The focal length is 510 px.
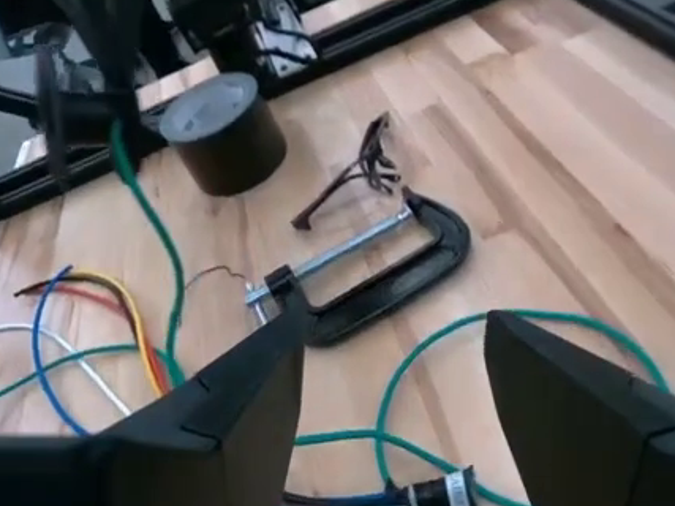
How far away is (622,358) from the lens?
0.970ft

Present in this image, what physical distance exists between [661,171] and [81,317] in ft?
1.647

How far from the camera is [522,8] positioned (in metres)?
0.566

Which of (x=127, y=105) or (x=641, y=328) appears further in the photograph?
(x=641, y=328)

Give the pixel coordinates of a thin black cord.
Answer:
(362, 162)

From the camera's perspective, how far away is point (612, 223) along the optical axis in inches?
13.97

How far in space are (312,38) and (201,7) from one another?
152 millimetres

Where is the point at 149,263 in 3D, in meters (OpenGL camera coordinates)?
(-0.180, -0.010, -0.492)

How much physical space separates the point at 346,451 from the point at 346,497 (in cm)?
2.9

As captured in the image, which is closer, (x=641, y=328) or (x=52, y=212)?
(x=641, y=328)

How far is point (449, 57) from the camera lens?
0.552 metres

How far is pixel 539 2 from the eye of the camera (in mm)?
564

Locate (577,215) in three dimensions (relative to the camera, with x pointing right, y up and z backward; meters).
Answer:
(0.176, 0.027, -0.369)

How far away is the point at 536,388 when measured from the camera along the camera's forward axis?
0.082m

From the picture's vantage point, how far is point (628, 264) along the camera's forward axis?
33.1 cm

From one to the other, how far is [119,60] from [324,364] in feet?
0.743

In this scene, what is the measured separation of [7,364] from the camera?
46.6cm

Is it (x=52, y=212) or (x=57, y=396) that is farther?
(x=52, y=212)
